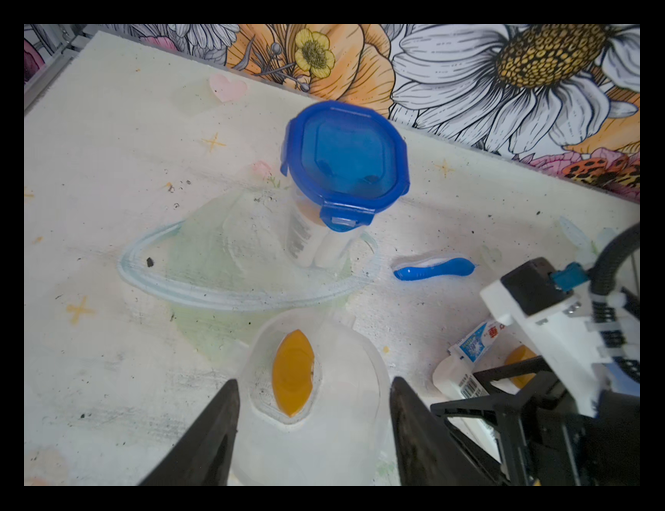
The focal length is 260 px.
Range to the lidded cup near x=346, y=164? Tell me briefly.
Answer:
17.0 cm from the camera.
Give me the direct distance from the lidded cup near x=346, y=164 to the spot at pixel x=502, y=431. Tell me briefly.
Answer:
~19.5 cm
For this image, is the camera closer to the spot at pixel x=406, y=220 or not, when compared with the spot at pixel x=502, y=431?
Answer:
No.
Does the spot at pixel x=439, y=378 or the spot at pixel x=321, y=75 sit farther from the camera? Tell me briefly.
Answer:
The spot at pixel x=321, y=75 is the more distant one.
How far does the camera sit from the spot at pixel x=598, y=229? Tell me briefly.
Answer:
Around 43.1 cm.
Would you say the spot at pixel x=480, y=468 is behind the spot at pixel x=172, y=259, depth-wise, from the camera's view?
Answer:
No.
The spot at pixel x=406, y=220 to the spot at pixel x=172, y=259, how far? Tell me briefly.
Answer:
I'd say 28.1 cm.
